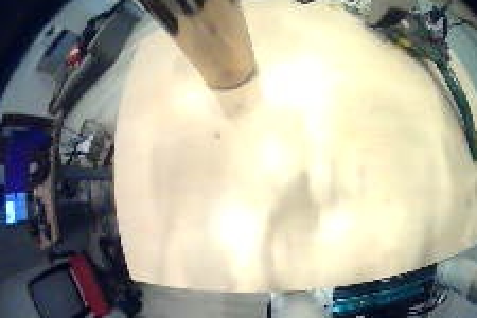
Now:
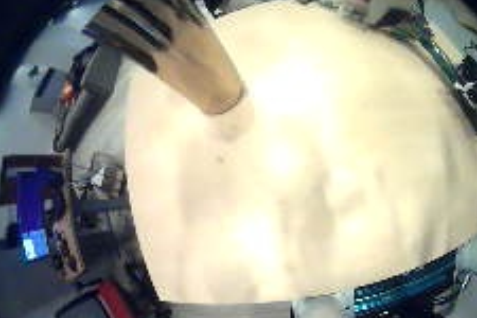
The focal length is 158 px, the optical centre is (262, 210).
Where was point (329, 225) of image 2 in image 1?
[317, 220]
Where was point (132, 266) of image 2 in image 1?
[106, 241]
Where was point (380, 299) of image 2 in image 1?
[356, 303]
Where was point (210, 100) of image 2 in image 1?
[220, 74]
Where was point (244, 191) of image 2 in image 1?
[237, 173]
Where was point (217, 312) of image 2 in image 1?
[188, 299]
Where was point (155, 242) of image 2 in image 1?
[134, 215]
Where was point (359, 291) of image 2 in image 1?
[337, 292]
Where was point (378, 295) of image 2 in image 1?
[354, 299]
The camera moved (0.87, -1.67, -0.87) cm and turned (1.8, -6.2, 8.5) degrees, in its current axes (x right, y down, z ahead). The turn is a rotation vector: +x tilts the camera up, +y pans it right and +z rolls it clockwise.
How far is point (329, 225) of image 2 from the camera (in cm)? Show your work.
Same point in image 1: (317, 220)
Lens distortion: small
Corrected for the turn = (317, 220) rotated by (-1.8, 6.2, -8.5) degrees = (338, 216)
Parallax in x = 338 - 329 = 9 px, too small to triangulate
Depth by eye ~ 25.6 cm
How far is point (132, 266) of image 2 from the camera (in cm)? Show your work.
Same point in image 1: (106, 241)
Lens distortion: too large to triangulate
Depth by eye ~ 130.4 cm
